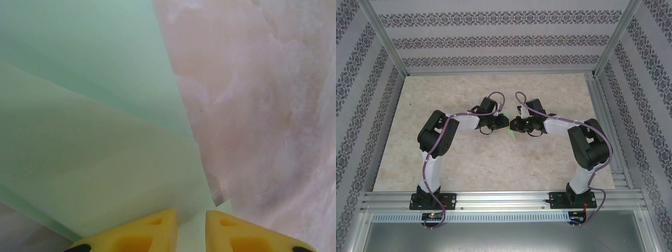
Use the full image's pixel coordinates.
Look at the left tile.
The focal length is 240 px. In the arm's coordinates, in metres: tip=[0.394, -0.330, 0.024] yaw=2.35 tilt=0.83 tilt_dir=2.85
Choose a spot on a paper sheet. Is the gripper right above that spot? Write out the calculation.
Paper sheet: pixel (89, 137)
Going straight down, the gripper lands at: (179, 214)
Offset right in the picture ≈ -0.035 m
Offset up in the picture ≈ 0.034 m
Picture right, in the arm's axes = (cos(yaw), sin(yaw)) = (cos(2.35), sin(2.35)) = (-0.703, 0.711)
Picture up, in the arm's axes = (-sin(yaw), cos(yaw)) = (-0.711, -0.703)
Move = offset right × picture right + offset up × picture up = -0.035 × (-0.703, 0.711) + 0.034 × (-0.711, -0.703) = (0.000, -0.049) m
Target = tip + move = (0.394, -0.330) + (0.000, -0.049) = (0.394, -0.379) m
Length of the move = √(0.000² + (-0.049)²) = 0.049 m
Lined up (within 0.02 m)? 0.049 ≥ 0.02, so no
